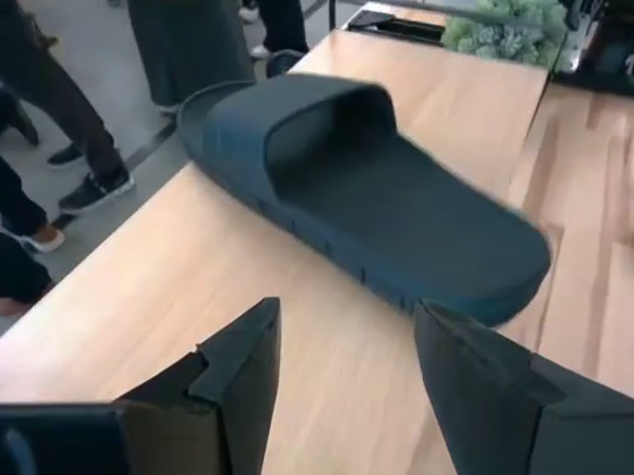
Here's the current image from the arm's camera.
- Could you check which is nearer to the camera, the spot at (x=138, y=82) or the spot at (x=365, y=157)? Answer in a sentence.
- The spot at (x=365, y=157) is closer.
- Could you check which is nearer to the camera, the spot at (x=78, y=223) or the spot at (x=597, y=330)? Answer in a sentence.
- The spot at (x=597, y=330) is closer.
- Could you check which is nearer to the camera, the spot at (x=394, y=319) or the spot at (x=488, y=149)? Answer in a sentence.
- The spot at (x=394, y=319) is closer.
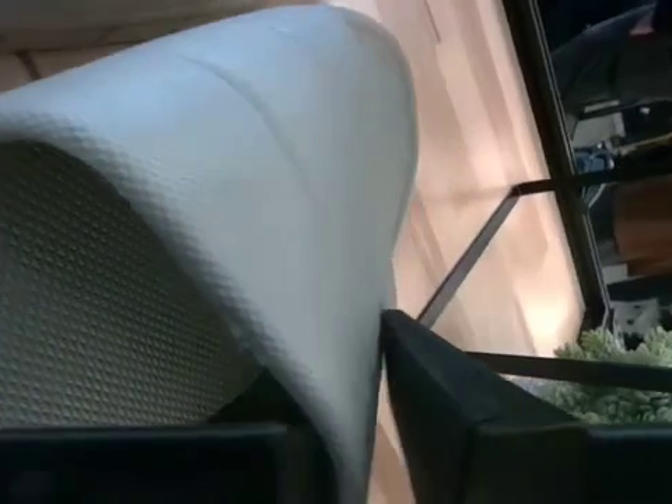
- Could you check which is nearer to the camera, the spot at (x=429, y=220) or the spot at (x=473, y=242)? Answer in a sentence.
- The spot at (x=429, y=220) is closer.
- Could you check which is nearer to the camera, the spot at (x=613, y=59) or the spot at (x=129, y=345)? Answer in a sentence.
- The spot at (x=129, y=345) is closer.
